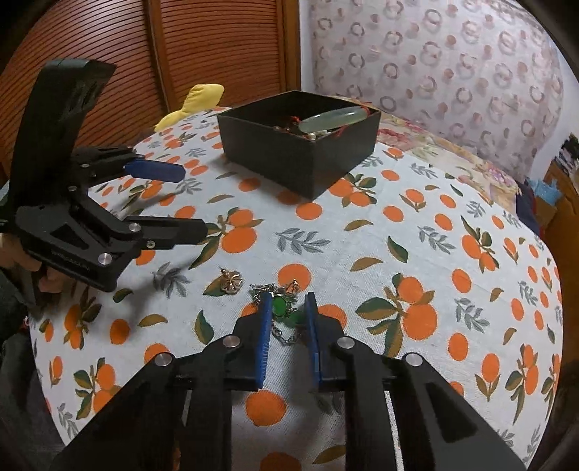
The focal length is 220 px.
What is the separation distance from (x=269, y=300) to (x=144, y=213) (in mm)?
169

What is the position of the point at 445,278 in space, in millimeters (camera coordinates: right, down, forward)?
(116, 31, 134)

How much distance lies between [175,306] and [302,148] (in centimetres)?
14.3

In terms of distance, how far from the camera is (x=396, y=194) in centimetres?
19.6

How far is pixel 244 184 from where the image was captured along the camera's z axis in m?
0.211

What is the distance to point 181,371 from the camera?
61mm

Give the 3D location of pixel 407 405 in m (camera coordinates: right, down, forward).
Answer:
(0.038, 0.054, 0.048)

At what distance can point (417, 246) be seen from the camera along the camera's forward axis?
15.5cm

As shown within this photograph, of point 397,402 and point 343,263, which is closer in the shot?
point 397,402

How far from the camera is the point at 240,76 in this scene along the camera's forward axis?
34.15 inches

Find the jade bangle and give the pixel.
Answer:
(335,118)

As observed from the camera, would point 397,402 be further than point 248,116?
No

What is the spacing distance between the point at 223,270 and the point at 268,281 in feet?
0.106

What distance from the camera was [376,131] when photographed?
0.219 meters

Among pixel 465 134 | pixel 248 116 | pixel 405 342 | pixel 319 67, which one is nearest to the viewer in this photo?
pixel 405 342

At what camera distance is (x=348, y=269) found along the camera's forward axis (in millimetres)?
145

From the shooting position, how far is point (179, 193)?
0.208m
